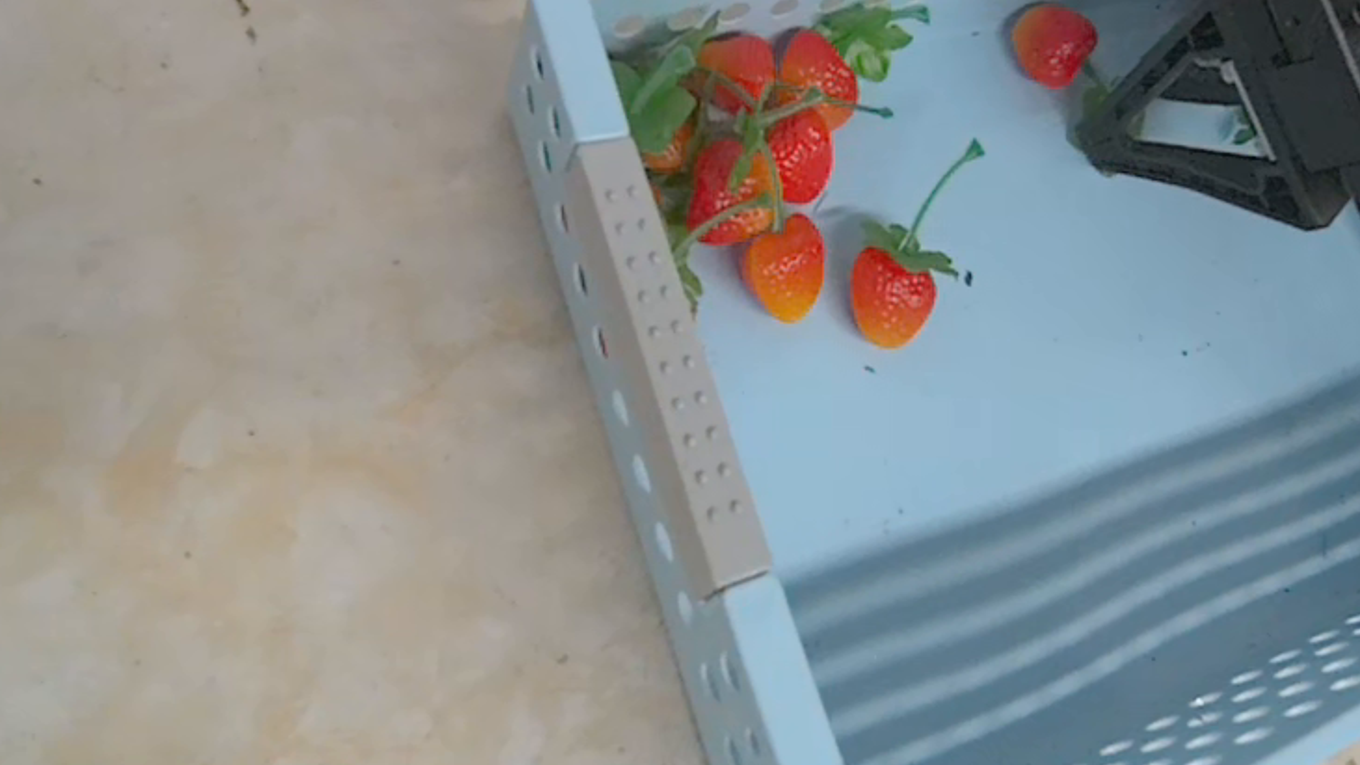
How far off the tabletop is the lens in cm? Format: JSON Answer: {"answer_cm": 27.8}
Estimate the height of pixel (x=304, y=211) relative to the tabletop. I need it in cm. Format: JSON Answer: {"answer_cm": 0.0}
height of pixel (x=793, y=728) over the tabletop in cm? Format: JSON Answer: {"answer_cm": 8.1}
